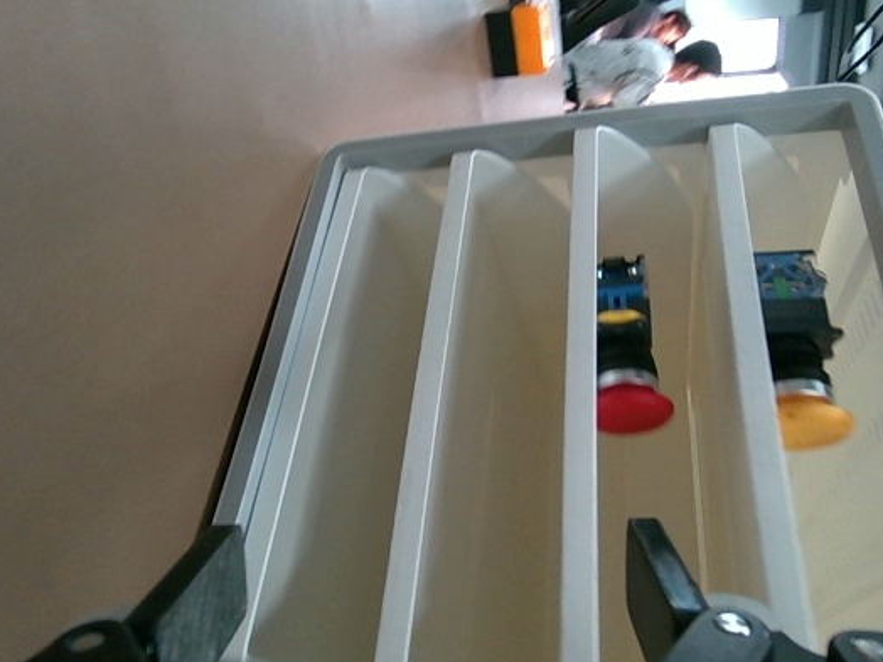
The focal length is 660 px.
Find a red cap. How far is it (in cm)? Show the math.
Position in the image: (631, 408)
Opposite edges: (635, 384), (635, 433)
Size in pixels = 433 - 384 = 49 px
True size: about 2.0 cm
Distance from the camera = focal length * true size / size in pixels = 660 * 2.0 / 49 = 26.9 cm
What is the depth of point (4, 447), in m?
0.18
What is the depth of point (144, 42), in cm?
23.9
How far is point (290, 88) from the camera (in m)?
0.34
